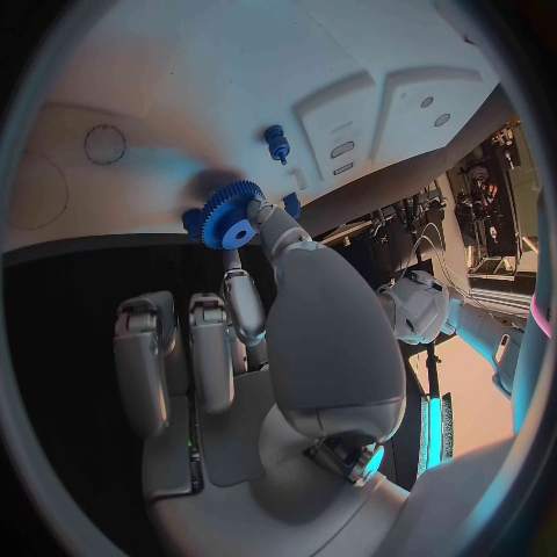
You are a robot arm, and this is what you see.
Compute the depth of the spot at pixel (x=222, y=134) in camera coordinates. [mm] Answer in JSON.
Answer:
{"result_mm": 75}
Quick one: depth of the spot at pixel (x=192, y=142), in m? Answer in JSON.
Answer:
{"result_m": 0.070}
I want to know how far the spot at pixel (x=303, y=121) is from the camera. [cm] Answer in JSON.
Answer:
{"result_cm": 7.8}
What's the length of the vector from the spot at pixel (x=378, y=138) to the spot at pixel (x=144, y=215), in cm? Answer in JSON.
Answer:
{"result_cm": 22.0}
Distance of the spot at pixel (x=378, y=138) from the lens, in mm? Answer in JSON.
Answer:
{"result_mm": 106}
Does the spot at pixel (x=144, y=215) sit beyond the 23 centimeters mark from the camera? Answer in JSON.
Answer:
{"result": false}
